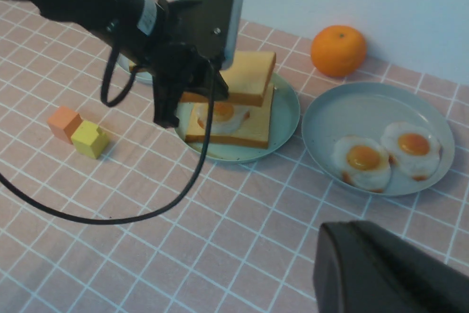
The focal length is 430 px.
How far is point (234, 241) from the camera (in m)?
0.523
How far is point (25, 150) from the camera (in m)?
0.641
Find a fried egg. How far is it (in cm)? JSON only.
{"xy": [409, 141], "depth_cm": 57.1}
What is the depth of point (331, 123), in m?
0.609
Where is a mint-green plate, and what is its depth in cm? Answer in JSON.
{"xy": [228, 153], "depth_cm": 59.7}
